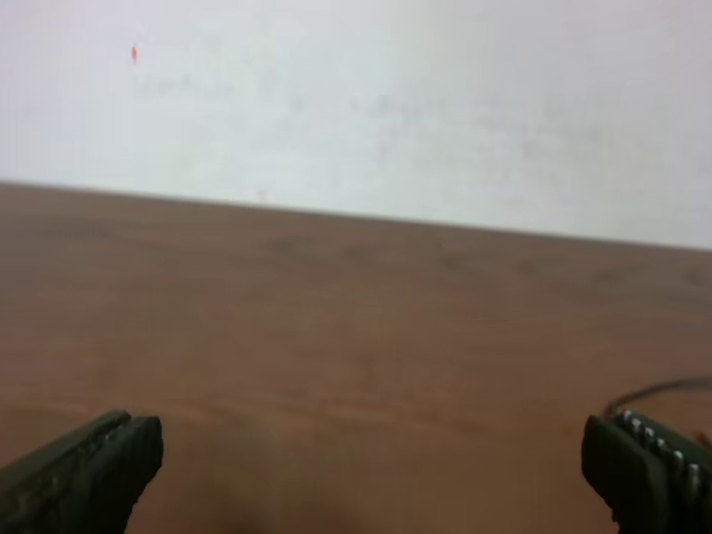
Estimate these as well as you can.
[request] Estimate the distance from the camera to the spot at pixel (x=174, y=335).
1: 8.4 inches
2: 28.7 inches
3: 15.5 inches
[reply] 3
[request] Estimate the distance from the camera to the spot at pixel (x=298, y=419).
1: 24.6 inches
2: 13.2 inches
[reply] 2
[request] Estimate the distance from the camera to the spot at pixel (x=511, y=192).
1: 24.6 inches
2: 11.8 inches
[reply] 1
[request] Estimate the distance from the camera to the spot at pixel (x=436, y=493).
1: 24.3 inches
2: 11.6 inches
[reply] 2
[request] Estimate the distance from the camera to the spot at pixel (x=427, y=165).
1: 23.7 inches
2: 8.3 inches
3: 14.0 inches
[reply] 1
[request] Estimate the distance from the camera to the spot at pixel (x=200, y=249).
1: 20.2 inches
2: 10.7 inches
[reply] 1
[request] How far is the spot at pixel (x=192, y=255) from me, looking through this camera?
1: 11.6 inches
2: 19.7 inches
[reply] 2
